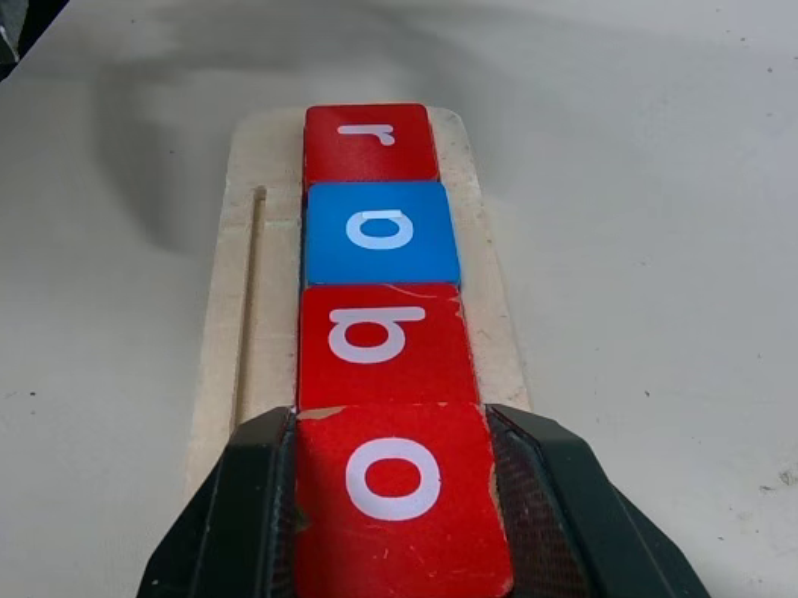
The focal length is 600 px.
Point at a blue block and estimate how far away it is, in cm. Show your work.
Position in the image: (358, 239)
Edge pixels: (305, 233), (452, 233)
Apparent size = 452 - 305 = 147 px
True size ≈ 3.0 cm
Depth = focal length × true size / apparent size = 600 × 3.0 / 147 = 12.2 cm
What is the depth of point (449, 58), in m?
0.187
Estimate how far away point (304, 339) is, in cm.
10.5
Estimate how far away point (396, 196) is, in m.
0.130
